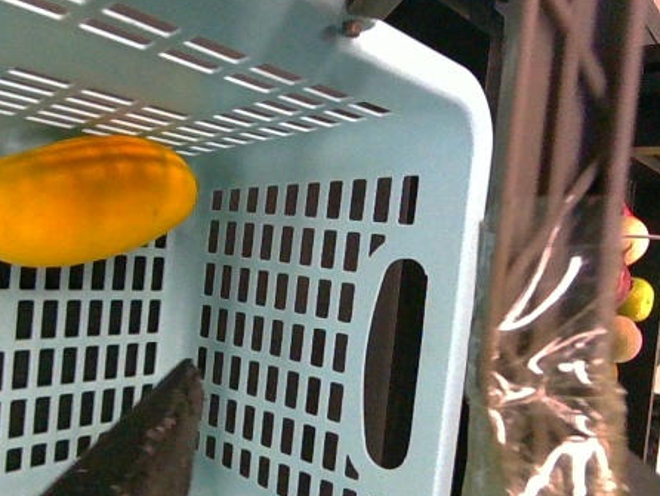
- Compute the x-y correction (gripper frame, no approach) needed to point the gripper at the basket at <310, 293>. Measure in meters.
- left 0.001 m; down 0.111 m
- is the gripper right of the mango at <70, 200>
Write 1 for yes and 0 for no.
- 1
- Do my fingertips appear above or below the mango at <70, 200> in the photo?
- below
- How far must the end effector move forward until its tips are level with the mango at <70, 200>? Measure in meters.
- 0.174 m
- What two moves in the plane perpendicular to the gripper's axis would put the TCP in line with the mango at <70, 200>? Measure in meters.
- left 0.114 m; down 0.041 m
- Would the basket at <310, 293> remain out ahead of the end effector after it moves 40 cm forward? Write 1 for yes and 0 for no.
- 0
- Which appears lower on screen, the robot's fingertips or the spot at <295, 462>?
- the spot at <295, 462>
